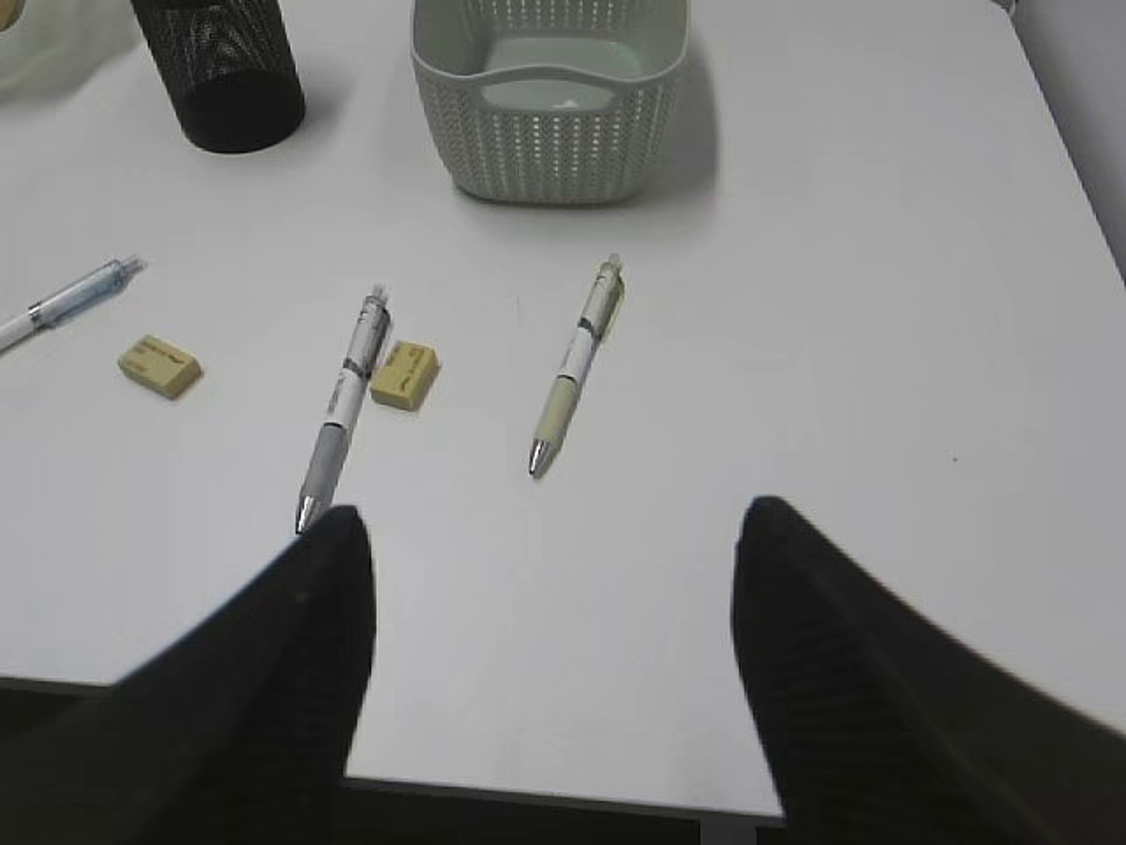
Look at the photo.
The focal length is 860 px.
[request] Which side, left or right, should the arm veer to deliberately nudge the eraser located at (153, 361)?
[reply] left
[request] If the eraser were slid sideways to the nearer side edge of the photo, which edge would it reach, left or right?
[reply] left
